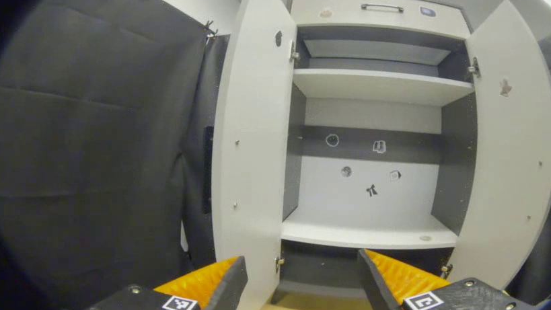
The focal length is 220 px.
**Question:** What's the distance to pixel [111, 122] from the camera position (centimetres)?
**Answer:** 74.0cm

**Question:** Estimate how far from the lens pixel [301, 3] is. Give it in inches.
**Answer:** 20.0in

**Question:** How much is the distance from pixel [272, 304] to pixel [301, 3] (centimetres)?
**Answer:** 114.3cm

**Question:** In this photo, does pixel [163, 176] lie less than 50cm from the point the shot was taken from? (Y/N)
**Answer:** N

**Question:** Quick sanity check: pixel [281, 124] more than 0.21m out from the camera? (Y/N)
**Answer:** Y

